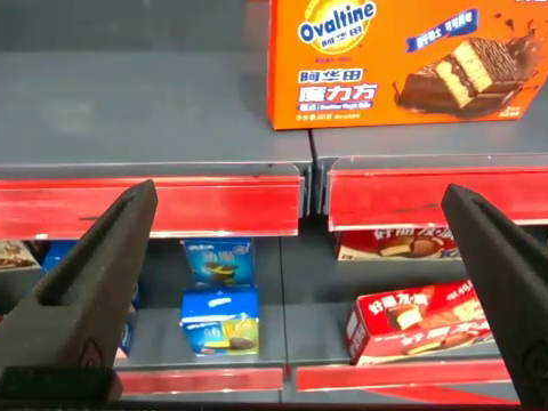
(1) Could you check which is nearer to the camera, the spot at pixel (167, 118) or the spot at pixel (319, 54)? Tell me briefly.
Solution: The closer one is the spot at pixel (319, 54).
(2) Please report the distance between the lens and the spot at pixel (324, 303). Measure in m. Tell me briefly.
Solution: Around 0.597 metres.
(3) Is the camera closer to the spot at pixel (438, 251) than to the spot at pixel (220, 371)? (Y/N)
Solution: N
